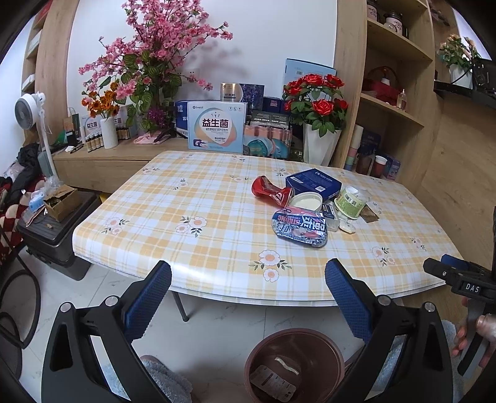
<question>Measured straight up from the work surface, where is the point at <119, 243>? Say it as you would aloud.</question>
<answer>Zero inches.</answer>
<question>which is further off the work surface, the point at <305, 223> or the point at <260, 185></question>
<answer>The point at <260, 185>.</answer>
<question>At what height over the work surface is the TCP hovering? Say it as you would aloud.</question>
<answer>Seven inches.</answer>
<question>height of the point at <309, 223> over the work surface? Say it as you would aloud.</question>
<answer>One inch.</answer>
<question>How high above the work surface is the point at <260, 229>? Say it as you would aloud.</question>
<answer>Zero inches.</answer>
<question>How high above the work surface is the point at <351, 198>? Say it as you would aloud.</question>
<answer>Two inches.</answer>
